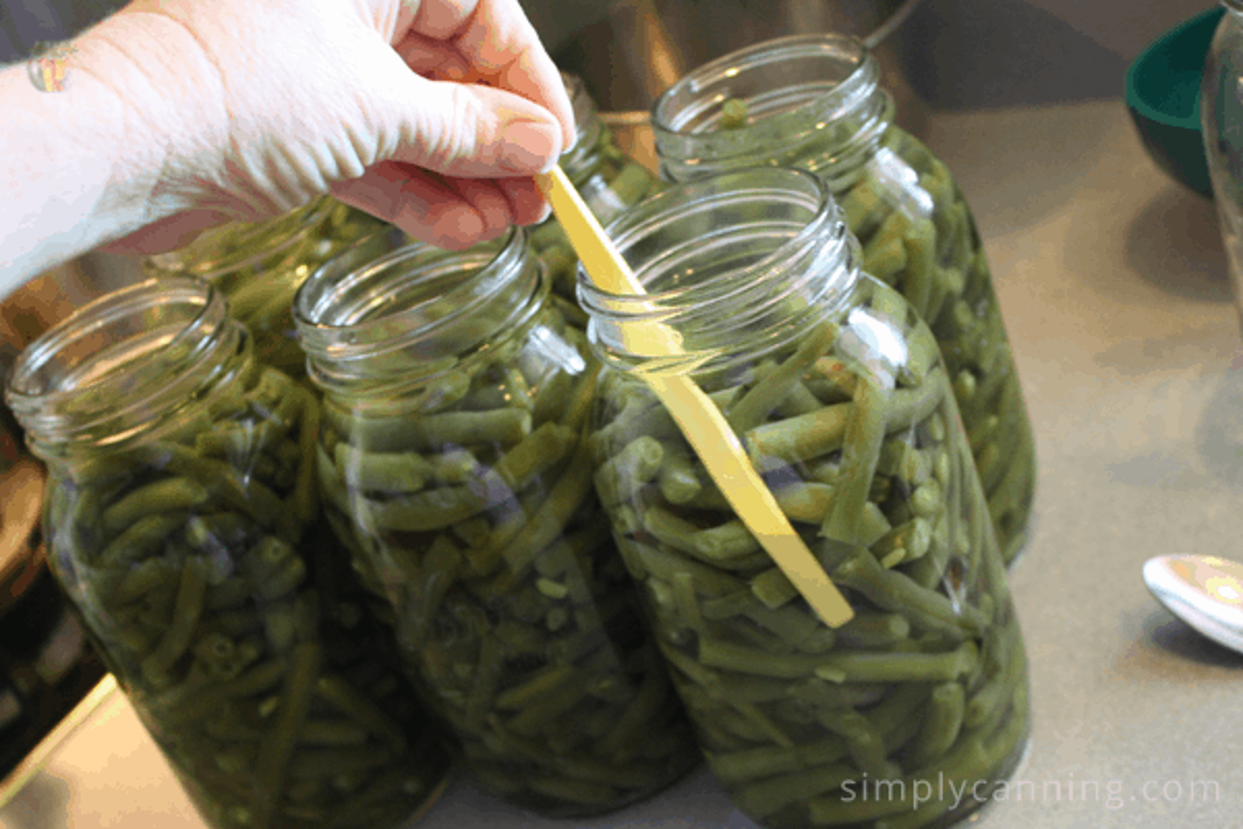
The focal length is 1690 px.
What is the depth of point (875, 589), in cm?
41.9
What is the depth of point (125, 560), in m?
0.467
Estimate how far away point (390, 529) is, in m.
0.453
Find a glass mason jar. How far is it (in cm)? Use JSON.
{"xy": [489, 523], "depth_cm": 44.8}
